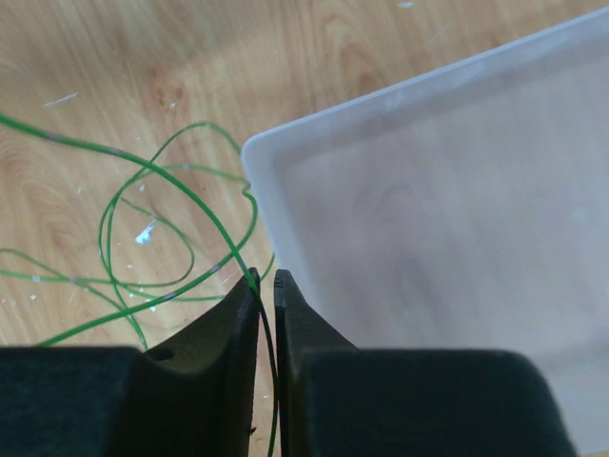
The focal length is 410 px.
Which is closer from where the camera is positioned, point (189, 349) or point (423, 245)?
point (189, 349)

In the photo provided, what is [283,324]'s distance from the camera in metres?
0.096

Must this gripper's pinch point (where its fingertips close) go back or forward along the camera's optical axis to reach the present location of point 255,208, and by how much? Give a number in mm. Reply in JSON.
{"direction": "forward", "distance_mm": 83}

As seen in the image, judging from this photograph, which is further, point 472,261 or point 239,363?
point 472,261

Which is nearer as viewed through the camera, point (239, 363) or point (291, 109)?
point (239, 363)

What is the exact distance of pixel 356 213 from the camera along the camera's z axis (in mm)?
227

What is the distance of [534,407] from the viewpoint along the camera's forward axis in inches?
1.26

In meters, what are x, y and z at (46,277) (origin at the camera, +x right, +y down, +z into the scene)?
(-0.162, 0.031, 0.247)

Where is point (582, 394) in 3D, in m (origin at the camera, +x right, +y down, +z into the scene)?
(0.137, 0.082, 0.206)

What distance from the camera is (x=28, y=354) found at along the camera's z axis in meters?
0.033

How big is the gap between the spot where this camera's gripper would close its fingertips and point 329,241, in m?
0.086

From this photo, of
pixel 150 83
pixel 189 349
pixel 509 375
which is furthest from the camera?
pixel 150 83

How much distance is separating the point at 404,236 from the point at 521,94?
3.65 inches

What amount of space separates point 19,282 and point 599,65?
349 mm

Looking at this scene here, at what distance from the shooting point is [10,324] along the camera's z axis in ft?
0.832

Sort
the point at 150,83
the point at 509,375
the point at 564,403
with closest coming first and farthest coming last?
the point at 509,375 → the point at 564,403 → the point at 150,83

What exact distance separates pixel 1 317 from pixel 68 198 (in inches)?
3.67

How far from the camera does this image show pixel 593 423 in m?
0.188

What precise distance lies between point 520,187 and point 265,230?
13.8cm

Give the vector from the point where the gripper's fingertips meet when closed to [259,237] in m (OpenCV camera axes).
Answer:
(-0.013, -0.013, 0.085)

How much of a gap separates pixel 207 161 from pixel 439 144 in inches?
4.97

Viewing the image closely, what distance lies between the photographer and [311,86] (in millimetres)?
220

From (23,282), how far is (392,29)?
0.869ft

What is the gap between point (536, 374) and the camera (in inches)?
1.35

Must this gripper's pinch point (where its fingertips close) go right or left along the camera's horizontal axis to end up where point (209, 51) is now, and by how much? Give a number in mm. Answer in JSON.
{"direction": "left", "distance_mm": 39}

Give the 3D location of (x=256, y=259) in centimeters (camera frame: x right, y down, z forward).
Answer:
(-2.8, 1.8, 23.5)

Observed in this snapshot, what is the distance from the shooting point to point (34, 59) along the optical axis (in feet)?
0.756
